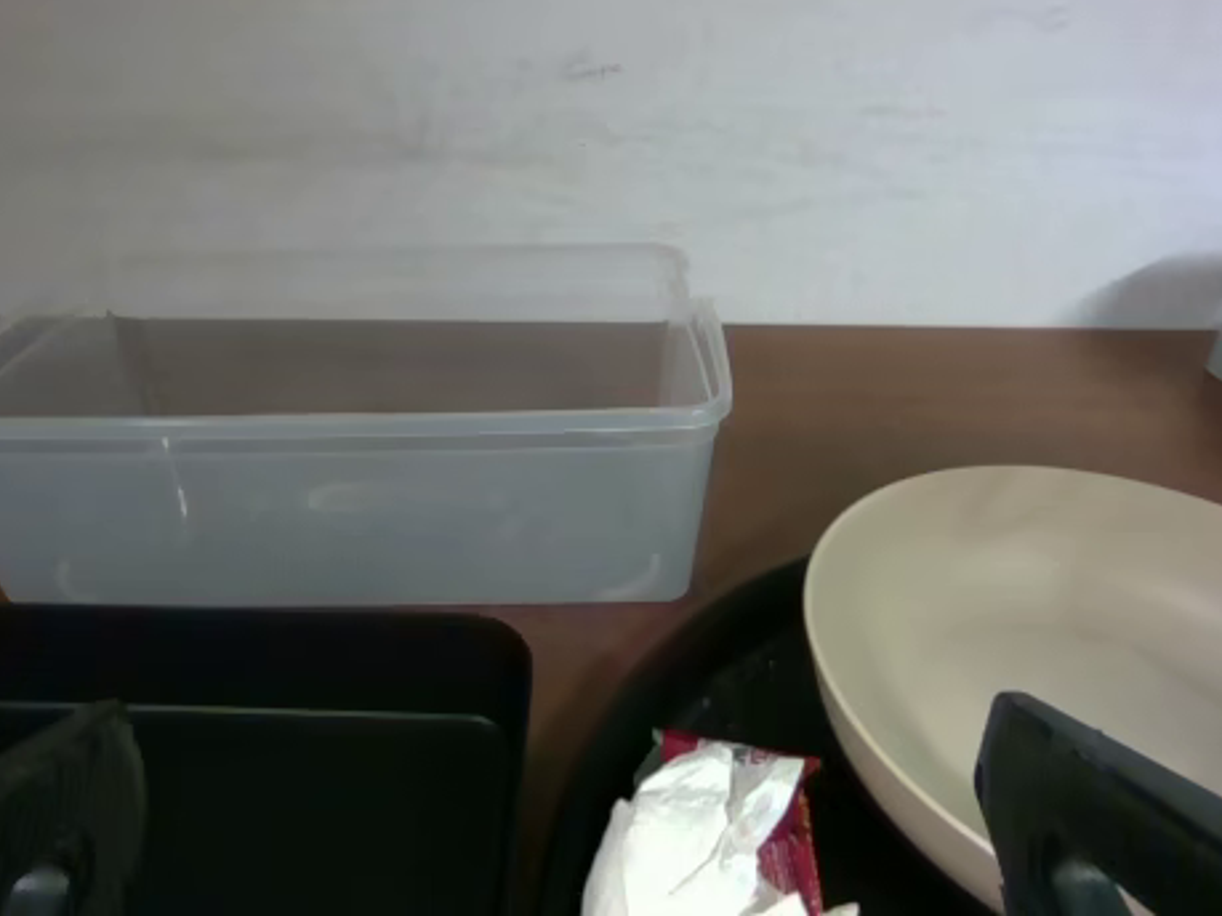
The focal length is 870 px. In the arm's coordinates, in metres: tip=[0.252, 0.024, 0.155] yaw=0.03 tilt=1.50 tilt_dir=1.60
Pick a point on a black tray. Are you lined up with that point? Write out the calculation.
Black tray: at (331, 725)
Where the gripper would land if lowered straight down: below the picture
Gap right in the picture: about -0.085 m
Gap up in the picture: about 0.148 m
Picture right, in the arm's axes = (cos(yaw), sin(yaw)) = (cos(0.03), sin(0.03)) = (1.000, 0.030)
Picture up, in the arm's axes = (-sin(yaw), cos(yaw)) = (-0.030, 1.000)
Move = gap right * picture right + gap up * picture up = -0.085 * (1.000, 0.030) + 0.148 * (-0.030, 1.000) = (-0.089, 0.145) m
Goal = tip + move = (0.252, 0.024) + (-0.089, 0.145) = (0.163, 0.169) m
Length of the move = sqrt((-0.089)^2 + 0.145^2) = 0.170 m
Lined up (within 0.02 m)? 0.170 >= 0.02, so no
